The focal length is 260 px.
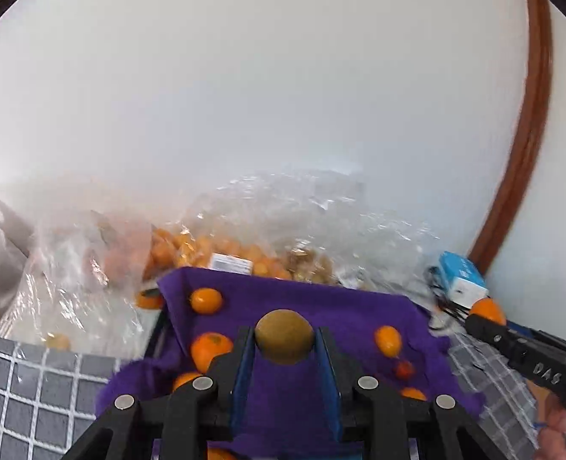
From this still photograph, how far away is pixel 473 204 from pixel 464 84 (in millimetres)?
291

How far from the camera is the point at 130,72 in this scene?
0.945 feet

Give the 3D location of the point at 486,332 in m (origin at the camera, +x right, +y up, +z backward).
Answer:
(0.157, -0.071, -0.144)

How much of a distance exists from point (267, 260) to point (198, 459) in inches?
12.98

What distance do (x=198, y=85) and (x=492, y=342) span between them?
1.457 ft

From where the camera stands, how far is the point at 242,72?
33.0cm

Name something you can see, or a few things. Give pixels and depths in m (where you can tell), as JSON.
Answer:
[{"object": "grey checked cover", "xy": [29, 401]}, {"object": "purple cloth", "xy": [290, 303]}, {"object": "kiwi", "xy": [284, 341], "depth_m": 0.105}]

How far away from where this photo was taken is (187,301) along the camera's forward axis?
0.908 feet

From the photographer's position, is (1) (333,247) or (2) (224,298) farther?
(1) (333,247)

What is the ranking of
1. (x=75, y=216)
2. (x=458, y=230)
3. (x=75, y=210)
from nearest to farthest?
(x=75, y=216) < (x=75, y=210) < (x=458, y=230)

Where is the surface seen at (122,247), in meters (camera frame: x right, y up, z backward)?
(-0.204, -0.016, -0.291)

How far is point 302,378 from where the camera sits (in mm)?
233

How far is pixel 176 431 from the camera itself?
4.9 cm

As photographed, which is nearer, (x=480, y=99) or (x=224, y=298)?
(x=224, y=298)

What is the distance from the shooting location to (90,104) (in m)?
0.29

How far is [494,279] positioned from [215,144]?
2.380 ft

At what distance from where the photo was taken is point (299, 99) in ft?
1.20

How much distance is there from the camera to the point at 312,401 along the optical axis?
0.21 m
